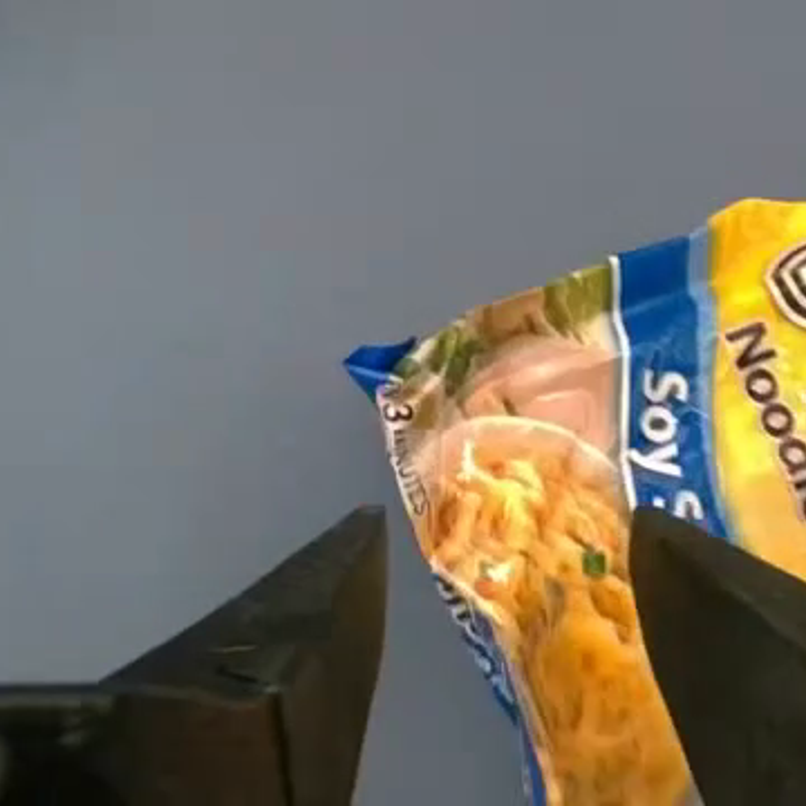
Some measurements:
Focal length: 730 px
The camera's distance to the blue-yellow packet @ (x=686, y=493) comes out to 13 centimeters.
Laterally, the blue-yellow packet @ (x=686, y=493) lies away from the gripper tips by 3 centimeters to the right.
